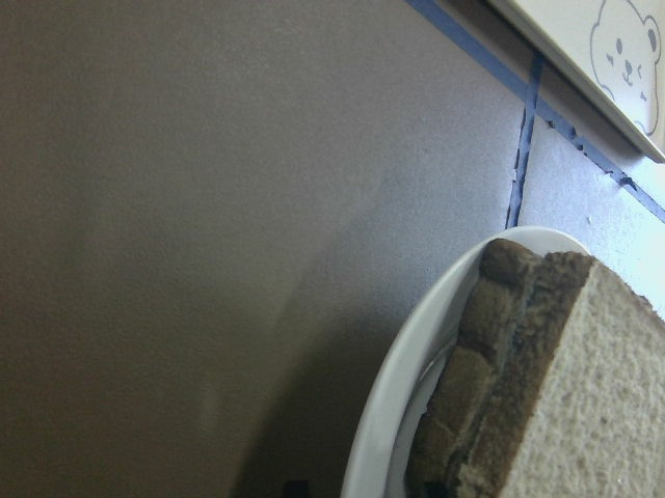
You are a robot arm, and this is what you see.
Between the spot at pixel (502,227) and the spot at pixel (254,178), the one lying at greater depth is the spot at pixel (502,227).
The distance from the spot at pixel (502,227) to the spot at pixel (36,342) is 19.7 centimeters.
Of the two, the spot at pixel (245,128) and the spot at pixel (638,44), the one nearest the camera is the spot at pixel (245,128).
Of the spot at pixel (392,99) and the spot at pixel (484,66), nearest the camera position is the spot at pixel (392,99).
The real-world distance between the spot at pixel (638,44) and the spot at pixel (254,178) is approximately 32.3 centimeters.
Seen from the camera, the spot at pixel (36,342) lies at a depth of 11.5 centimeters.
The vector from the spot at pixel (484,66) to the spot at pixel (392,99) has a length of 6.6 centimeters.
